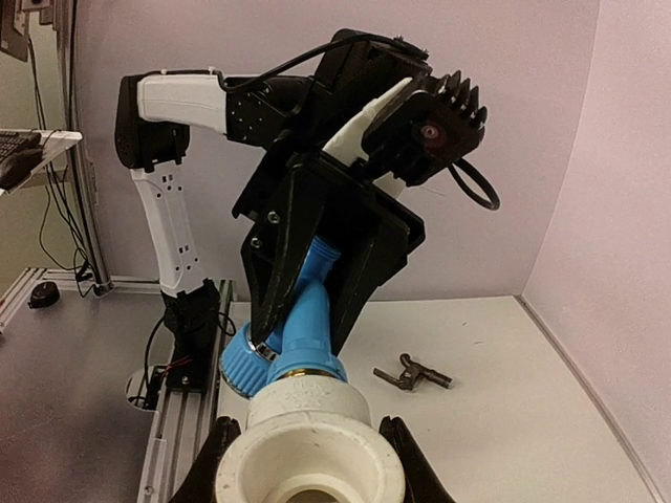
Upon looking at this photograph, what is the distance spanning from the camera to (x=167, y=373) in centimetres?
53.7

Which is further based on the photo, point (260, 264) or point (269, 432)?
point (260, 264)

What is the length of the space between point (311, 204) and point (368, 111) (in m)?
0.06

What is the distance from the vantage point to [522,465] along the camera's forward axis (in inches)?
17.58

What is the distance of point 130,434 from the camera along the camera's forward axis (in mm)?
435

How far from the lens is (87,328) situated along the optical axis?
1.986 ft

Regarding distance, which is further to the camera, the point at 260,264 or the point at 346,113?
the point at 346,113

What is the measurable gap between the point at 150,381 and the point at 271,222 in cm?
49.7

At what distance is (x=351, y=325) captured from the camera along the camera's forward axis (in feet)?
0.50

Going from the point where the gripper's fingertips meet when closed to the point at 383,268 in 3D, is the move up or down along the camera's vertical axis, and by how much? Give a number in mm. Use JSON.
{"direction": "up", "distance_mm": 43}

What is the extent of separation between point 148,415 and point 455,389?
52.1cm

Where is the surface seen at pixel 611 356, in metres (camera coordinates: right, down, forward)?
(0.585, 0.215, 0.563)

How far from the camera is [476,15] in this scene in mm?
534

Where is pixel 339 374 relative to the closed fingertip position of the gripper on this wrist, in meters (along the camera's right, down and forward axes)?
(0.002, -0.011, 0.021)

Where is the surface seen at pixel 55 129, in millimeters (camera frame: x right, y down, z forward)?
(-557, -251, 563)

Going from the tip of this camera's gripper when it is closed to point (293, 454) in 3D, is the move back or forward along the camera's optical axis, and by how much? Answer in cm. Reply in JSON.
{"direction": "back", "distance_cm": 2.2}

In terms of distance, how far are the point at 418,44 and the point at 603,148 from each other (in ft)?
1.49

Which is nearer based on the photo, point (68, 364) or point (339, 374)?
point (339, 374)

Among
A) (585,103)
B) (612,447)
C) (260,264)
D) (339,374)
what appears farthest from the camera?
(585,103)

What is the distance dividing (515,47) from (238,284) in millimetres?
765

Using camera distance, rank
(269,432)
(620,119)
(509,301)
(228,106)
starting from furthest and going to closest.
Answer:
(509,301)
(620,119)
(228,106)
(269,432)

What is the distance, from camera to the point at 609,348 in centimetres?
57.2

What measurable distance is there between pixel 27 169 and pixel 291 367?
1.954 feet

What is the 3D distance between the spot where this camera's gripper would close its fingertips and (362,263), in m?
0.09

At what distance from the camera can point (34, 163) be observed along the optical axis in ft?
1.46

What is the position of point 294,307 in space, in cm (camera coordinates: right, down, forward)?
(-1.4, 2.3, 14.6)

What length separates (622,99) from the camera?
1.711ft
